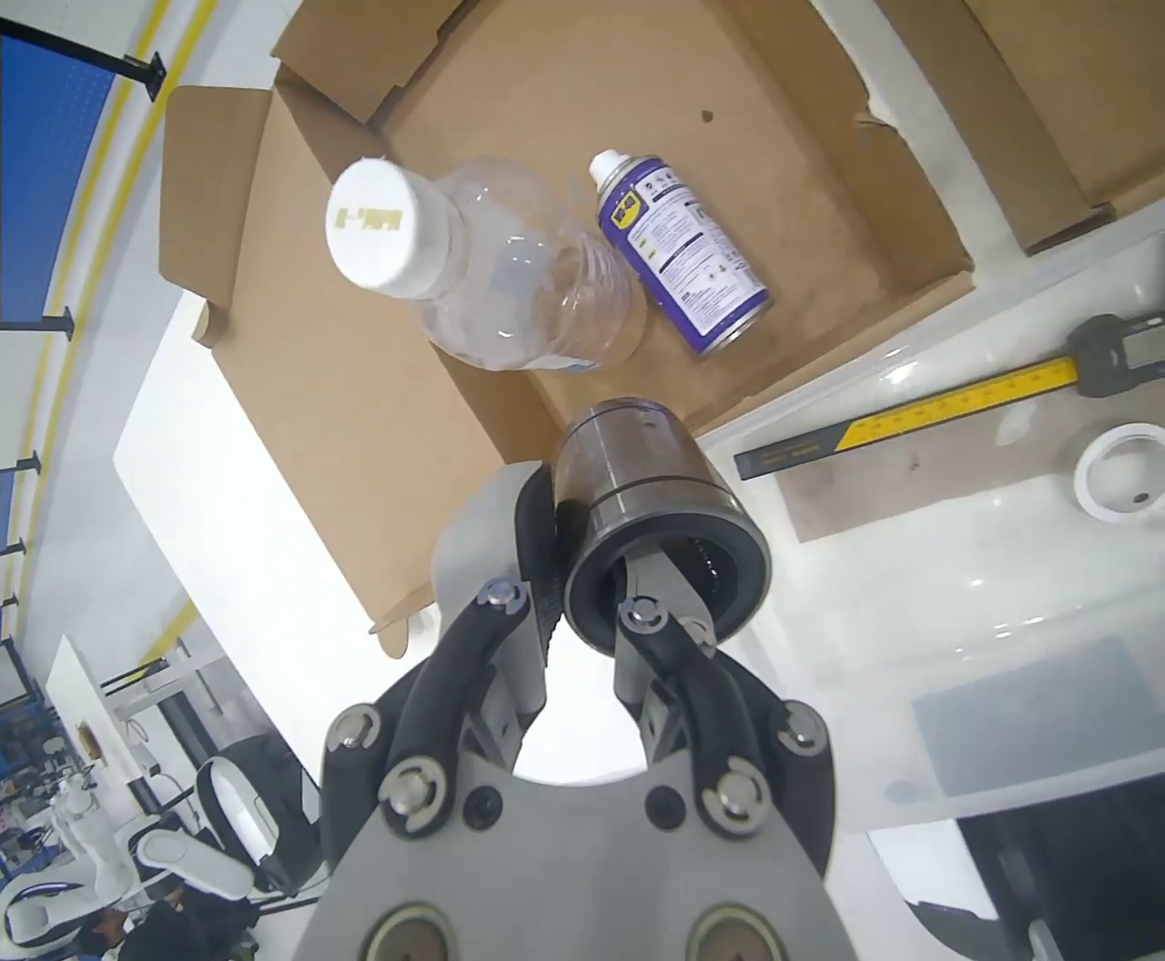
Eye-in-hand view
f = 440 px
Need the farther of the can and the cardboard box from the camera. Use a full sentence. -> For the can versus the cardboard box, the deeper object is the cardboard box.
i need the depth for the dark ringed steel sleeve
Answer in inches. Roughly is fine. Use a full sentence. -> The estimated depth of the dark ringed steel sleeve from the camera is 5 inches.
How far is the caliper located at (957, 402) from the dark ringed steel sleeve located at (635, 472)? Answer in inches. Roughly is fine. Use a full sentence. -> Measured in 3D, the distance from the caliper to the dark ringed steel sleeve is 8 inches.
